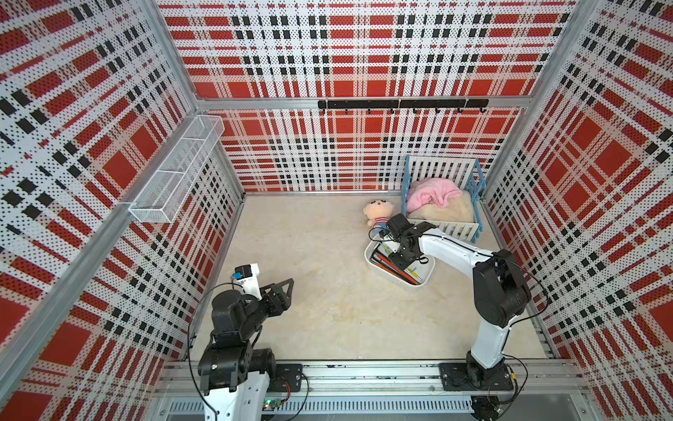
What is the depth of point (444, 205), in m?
1.011
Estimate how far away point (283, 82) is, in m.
0.875
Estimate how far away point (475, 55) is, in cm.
81.7
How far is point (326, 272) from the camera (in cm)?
97.6
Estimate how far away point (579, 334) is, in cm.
75.6
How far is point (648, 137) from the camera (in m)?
0.577
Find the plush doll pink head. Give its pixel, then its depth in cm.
(380, 208), 106.7 cm
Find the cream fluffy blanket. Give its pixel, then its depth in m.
(422, 193), 1.021 m
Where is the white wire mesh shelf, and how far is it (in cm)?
(159, 201), 69.5 cm
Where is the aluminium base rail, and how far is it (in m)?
(304, 392), 0.723 m
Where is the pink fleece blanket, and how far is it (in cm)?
(422, 191), 100.9 cm
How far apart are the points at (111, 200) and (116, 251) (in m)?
0.121
